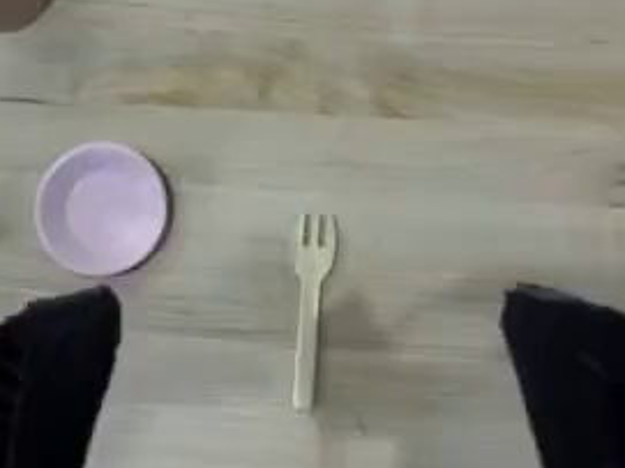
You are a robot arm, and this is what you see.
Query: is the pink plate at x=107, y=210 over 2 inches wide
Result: Yes
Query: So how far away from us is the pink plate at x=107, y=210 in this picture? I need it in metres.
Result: Roughly 0.501 metres.
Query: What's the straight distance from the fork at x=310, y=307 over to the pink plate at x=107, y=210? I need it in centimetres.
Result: Somewhere around 13.4 centimetres.
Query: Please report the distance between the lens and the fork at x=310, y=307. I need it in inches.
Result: I'd say 19.2 inches.
